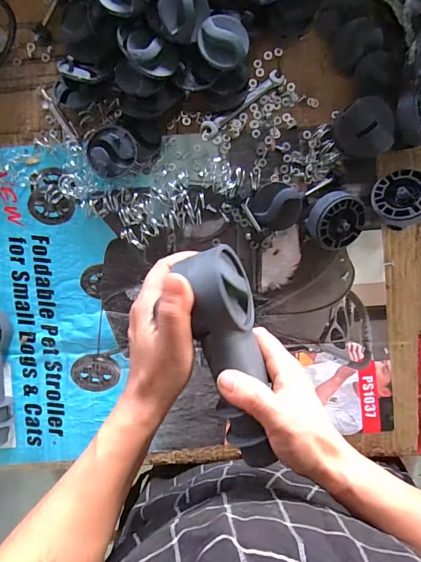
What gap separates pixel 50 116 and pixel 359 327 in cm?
45.9

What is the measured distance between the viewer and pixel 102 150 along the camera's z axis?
1.404 feet

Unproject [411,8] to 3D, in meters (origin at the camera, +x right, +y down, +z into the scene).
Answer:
(0.219, -0.297, 0.408)

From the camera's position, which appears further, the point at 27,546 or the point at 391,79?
the point at 391,79

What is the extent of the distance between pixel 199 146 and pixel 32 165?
0.667 ft

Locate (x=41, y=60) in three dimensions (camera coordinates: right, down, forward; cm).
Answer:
(-20.6, -26.8, 45.7)

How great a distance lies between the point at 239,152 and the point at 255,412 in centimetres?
32.3

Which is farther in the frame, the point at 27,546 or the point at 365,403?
the point at 365,403

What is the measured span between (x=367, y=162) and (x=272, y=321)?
231 mm

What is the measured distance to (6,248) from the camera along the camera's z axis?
1.507 ft

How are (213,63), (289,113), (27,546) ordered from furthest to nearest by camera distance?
(289,113), (213,63), (27,546)

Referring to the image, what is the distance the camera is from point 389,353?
470mm

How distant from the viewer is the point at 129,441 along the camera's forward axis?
27.3 cm

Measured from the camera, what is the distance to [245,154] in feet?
1.51

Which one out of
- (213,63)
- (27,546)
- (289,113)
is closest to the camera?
(27,546)

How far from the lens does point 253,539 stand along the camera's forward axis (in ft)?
0.65

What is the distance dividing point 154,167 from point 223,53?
147 mm

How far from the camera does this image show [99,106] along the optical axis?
1.477 ft

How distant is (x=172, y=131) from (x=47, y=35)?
185 millimetres

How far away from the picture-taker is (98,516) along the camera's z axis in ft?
0.87

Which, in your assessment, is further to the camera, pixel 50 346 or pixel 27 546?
pixel 50 346

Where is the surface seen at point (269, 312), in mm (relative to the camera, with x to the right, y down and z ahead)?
(74, 39, 473)

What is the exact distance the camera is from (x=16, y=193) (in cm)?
45.6
